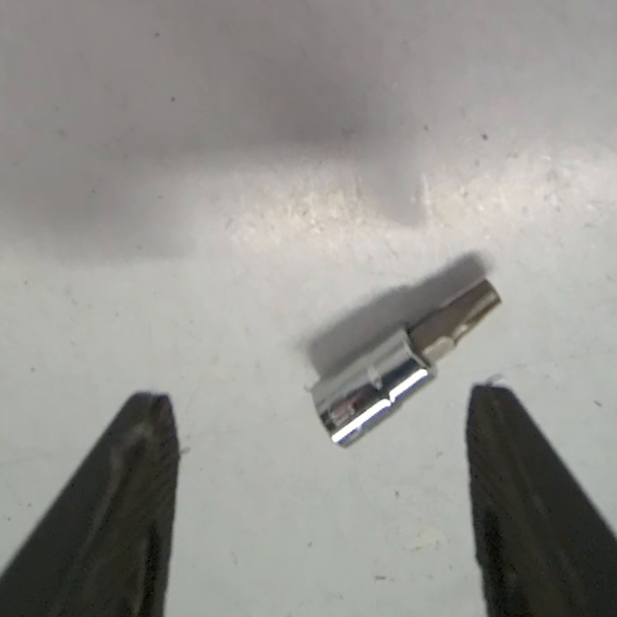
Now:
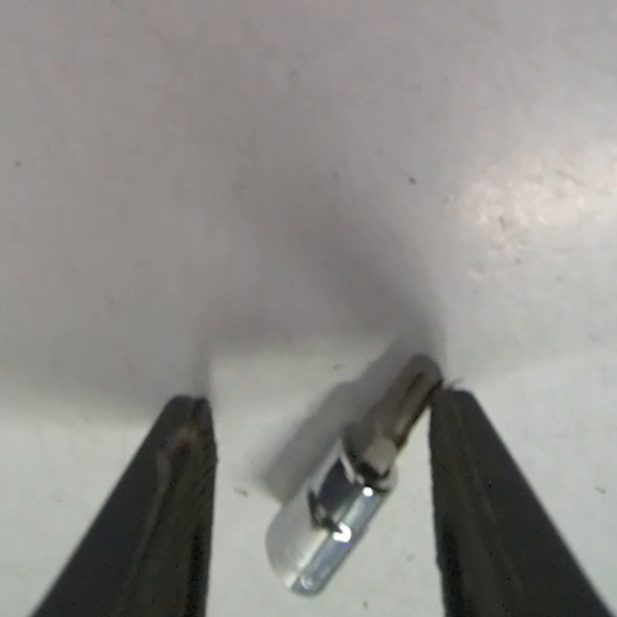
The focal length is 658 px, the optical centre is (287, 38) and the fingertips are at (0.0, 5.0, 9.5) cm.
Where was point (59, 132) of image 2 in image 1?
[210, 75]
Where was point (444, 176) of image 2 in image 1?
[510, 135]
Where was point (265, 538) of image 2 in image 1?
[317, 400]
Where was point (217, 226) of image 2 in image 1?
[325, 162]
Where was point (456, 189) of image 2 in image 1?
[518, 146]
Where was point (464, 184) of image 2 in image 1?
[524, 142]
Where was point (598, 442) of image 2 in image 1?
[601, 363]
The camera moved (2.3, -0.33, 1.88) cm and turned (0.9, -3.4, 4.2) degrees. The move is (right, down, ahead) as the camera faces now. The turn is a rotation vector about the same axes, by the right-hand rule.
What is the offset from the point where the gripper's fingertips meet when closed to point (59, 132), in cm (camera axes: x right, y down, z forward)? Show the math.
Match in image 1: (210, 75)
Lens distortion: small
Without the rotation = (210, 75) rotated by (-0.9, 3.4, -4.2) degrees = (253, 89)
Disparity in x = 253 - 59 = 194 px
Pixels from centre = 253 - 287 = -34 px
Depth = (focal length × move right - pixels from centre × move ahead) / disparity = (658 × 2.3 - (-34) × 1.88) / 194 = (1513.4 - (-63.92)) / 194 = 1577.32 / 194 = 8.1 cm
Right of the camera = (x - centre x) × depth / focal length = (59 - 287) × 8.1 / 658 = -2.8 cm
Down from the camera = (y - centre y) × depth / focal length = (132 - 38) × 8.1 / 658 = 1.2 cm
From the fingertips = (right, down, depth) - fingertips = (-2.8, 1.2, 8.1) - (0.0, 5.0, 9.5) = (-2.8, -3.8, -1.4) cm
Would closing now pinch that exact spot? no
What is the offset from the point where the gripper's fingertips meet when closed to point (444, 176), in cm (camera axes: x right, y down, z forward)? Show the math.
Match in image 1: (510, 135)
Lens distortion: small
Without the rotation = (510, 135) rotated by (-0.9, 3.4, -4.2) degrees = (562, 129)
Disparity in x = 562 - 444 = 118 px
Pixels from centre = 562 - 287 = 275 px
Depth = (focal length × move right - pixels from centre × move ahead) / disparity = (658 × 2.3 - 275 × 1.88) / 118 = (1513.4 - 517) / 118 = 996.4 / 118 = 8.4 cm
Right of the camera ≈ 2.0 cm
Down from the camera ≈ 1.6 cm
From the fingertips = (right, down, depth) - fingertips = (2.0, 1.6, 8.4) - (0.0, 5.0, 9.5) = (2.0, -3.4, -1.1) cm
Would closing now pinch that exact spot? no
